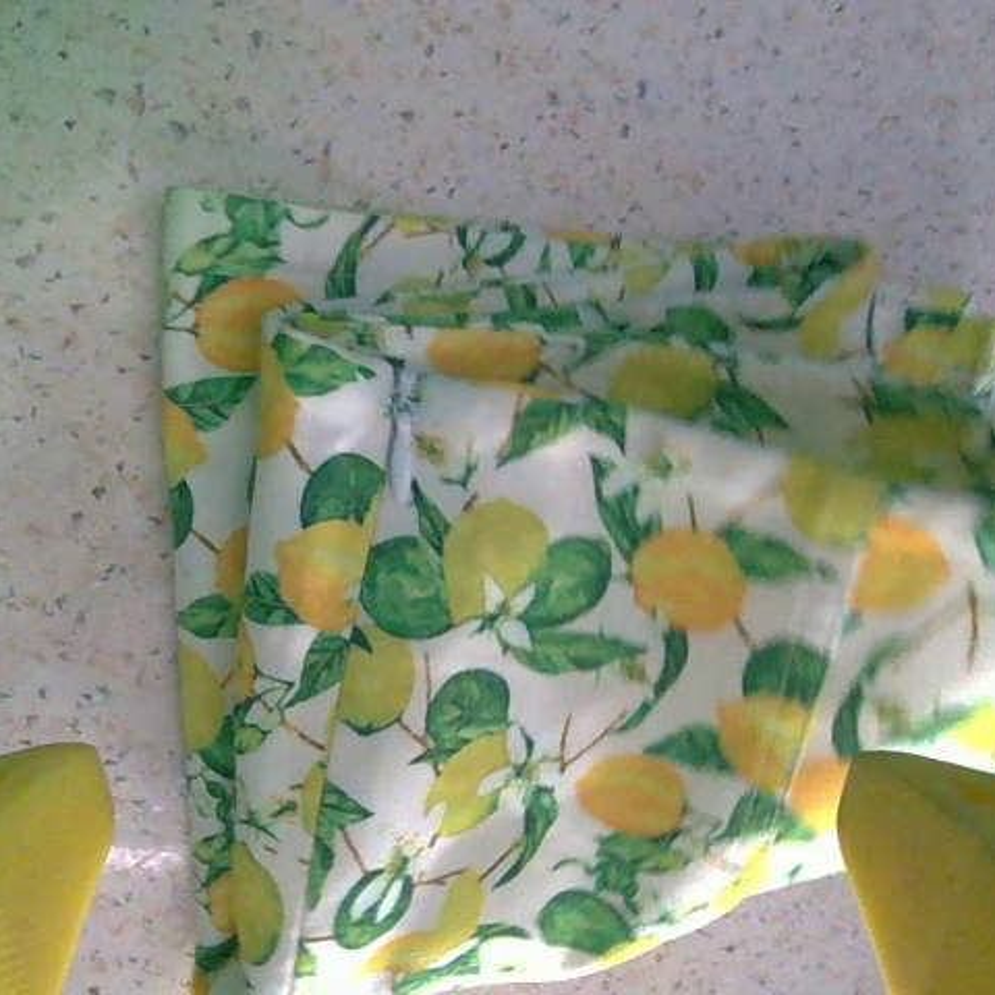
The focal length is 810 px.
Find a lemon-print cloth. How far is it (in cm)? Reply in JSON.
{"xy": [581, 537], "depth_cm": 16.8}
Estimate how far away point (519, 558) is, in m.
0.168
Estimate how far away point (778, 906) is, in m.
0.283
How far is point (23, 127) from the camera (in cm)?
15.7
